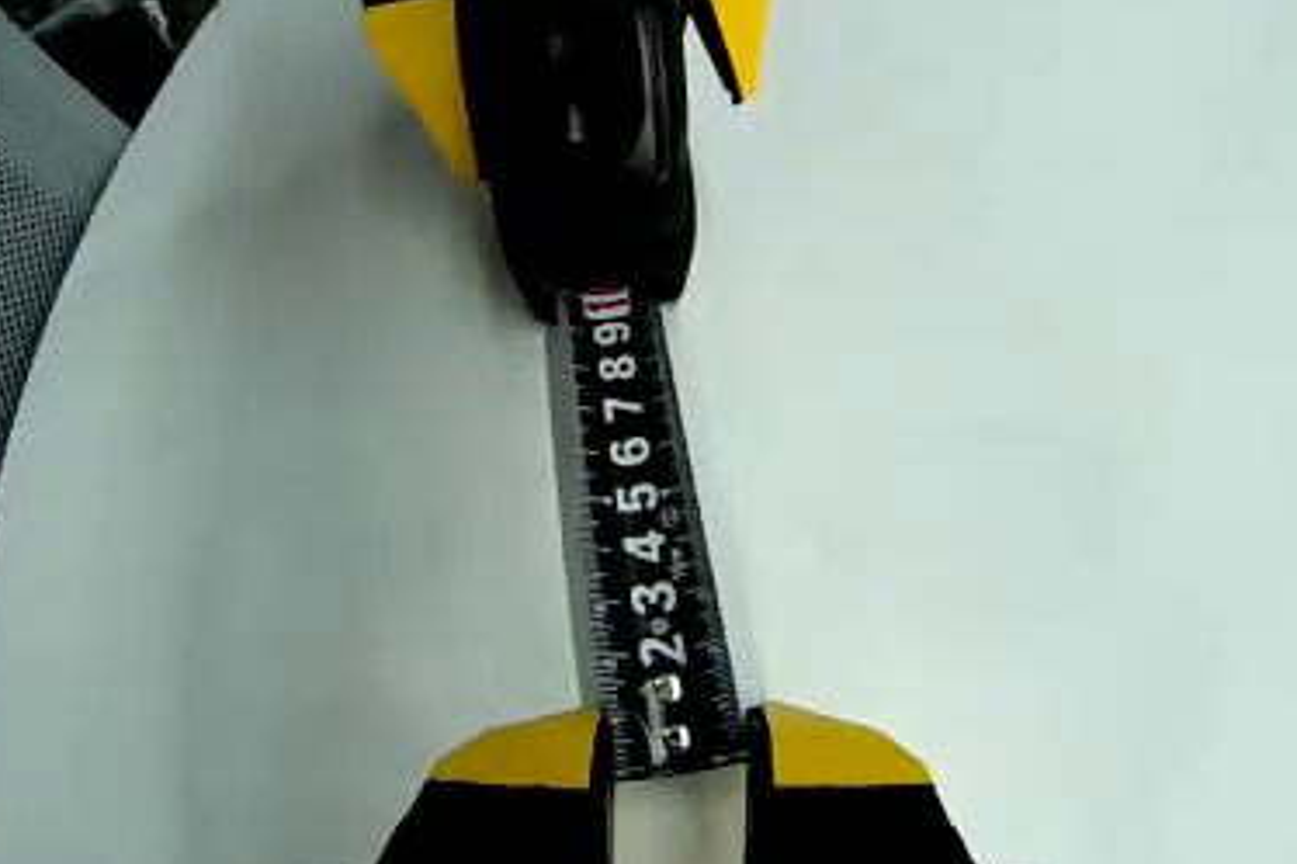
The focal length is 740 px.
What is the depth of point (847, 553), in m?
0.146
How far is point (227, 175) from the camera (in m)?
0.214
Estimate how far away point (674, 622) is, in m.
0.127
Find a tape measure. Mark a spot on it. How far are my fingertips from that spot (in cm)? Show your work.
Where the fingertips would meet: at (701, 684), depth ≈ 12.5 cm
Tape measure: at (667, 695), depth ≈ 11.8 cm
Forward = object depth − fingertip depth = 11.8 − 12.5 = -0.7 cm
Right of the fingertips ≈ -0.6 cm
Down from the fingertips ≈ -0.2 cm
Straight-line distance = √(forward² + right² + down²) = √((-0.7)² + (-0.6)² + (-0.2)²) = 0.9 cm
